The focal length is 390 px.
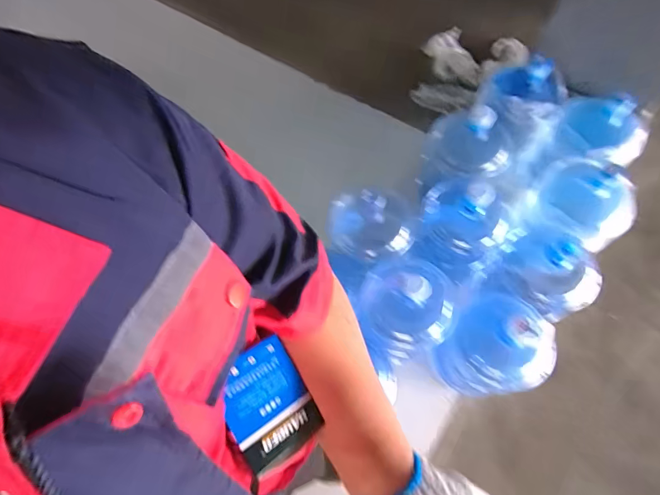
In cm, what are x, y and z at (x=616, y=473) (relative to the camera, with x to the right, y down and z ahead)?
(84.6, 66.8, 116.6)

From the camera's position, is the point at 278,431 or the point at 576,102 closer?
the point at 278,431

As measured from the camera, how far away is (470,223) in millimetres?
1253

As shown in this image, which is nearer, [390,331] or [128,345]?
[128,345]

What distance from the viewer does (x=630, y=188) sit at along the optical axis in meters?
1.10

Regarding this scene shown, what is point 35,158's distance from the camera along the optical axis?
0.16m

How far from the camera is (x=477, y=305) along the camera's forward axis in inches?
45.33

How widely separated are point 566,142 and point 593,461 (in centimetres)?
98.7

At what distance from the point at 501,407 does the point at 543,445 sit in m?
0.15

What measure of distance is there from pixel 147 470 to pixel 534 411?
1.36m

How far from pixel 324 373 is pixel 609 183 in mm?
1118

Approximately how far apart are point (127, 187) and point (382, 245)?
102.3cm

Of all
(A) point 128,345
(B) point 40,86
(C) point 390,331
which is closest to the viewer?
(B) point 40,86

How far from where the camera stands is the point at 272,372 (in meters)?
0.33

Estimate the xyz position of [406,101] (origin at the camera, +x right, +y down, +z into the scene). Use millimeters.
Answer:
(345, -658, 1773)

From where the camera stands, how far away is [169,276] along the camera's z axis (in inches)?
8.01

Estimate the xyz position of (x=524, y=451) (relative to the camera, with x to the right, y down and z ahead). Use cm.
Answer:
(60.1, 63.2, 121.9)

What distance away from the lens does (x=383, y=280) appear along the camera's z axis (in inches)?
46.40

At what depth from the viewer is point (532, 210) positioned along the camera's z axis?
131.9cm

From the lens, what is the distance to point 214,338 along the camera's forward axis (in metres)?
0.23

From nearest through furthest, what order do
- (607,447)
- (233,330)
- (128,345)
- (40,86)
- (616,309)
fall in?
(40,86), (128,345), (233,330), (607,447), (616,309)

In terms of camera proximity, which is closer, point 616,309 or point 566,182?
point 566,182

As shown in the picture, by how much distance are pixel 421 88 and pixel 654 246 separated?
1.10 m
